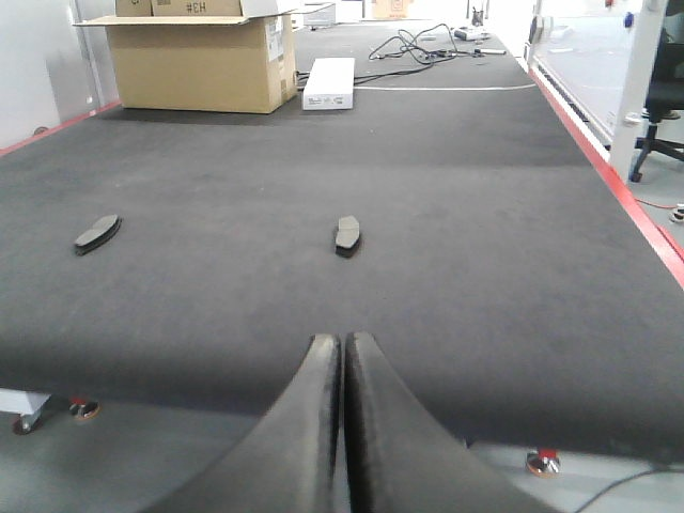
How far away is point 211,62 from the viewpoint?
140.5 cm

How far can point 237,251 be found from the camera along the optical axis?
754mm

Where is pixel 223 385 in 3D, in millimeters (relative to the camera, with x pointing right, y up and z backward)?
(-124, -152, -558)

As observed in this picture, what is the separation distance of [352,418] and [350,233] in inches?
26.23

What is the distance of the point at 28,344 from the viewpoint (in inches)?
23.77

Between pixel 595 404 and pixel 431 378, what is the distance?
15.1 centimetres

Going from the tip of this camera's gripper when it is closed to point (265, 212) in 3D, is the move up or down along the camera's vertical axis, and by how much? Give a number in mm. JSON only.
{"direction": "up", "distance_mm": 77}

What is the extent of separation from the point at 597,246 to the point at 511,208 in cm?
15.4

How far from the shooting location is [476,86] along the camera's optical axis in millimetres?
1661

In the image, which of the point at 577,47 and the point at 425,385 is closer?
the point at 425,385

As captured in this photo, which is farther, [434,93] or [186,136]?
[434,93]

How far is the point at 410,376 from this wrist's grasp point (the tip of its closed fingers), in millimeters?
326

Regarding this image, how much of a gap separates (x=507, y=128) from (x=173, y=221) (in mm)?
801

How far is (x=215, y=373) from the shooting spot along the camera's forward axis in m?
0.561

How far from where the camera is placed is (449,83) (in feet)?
5.610

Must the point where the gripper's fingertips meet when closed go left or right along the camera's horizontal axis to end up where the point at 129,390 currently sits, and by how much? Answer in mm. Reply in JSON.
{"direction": "left", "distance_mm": 232}

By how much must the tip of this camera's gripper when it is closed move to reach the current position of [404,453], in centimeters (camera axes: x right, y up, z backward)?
(0.8, 0.1, 4.9)

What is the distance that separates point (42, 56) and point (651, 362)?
1493 millimetres

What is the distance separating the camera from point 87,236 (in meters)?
0.786

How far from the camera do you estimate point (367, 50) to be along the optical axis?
7.974 feet

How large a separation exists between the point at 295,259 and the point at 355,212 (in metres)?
0.173

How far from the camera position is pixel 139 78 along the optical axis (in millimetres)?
1474

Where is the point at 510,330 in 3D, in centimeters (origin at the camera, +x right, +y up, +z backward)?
(18.1, -9.8, -57.5)

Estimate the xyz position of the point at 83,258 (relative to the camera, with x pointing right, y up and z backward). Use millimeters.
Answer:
(-365, -25, -753)

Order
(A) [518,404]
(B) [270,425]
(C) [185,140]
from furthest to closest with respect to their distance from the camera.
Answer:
(C) [185,140] → (A) [518,404] → (B) [270,425]

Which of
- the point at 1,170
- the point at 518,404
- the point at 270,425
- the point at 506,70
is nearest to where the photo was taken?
the point at 270,425
